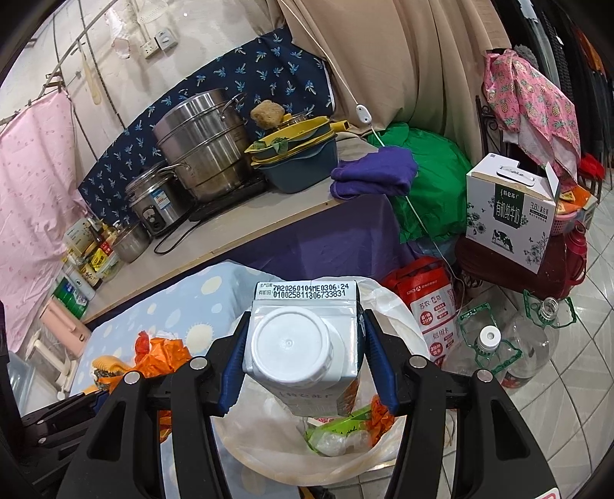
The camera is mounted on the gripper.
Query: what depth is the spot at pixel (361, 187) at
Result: around 456 millimeters
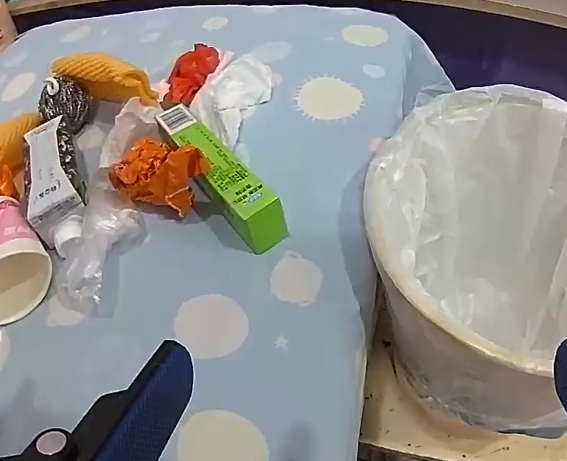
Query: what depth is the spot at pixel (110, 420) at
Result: around 82 millimeters
